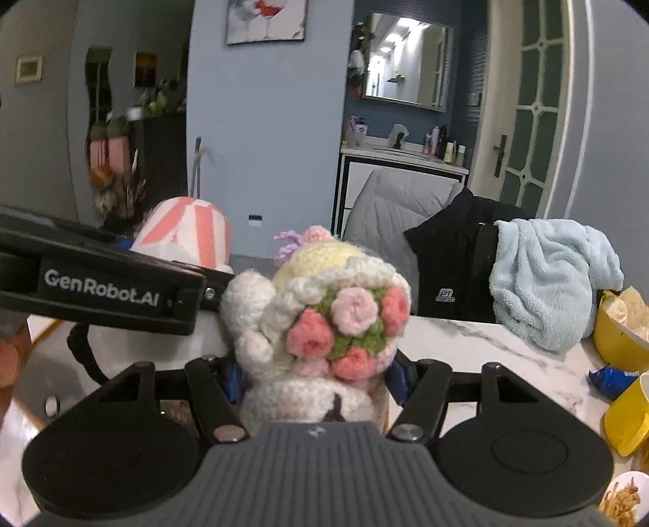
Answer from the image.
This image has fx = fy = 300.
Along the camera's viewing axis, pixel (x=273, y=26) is 121.1 centimetres out.
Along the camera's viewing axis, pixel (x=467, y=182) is 163.0 centimetres out.
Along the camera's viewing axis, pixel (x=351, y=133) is 176.9 centimetres out.
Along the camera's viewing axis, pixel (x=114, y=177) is 213.8 centimetres out.
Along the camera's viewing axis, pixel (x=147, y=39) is 203.6 centimetres out.
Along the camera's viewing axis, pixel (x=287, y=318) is 9.5 centimetres out.
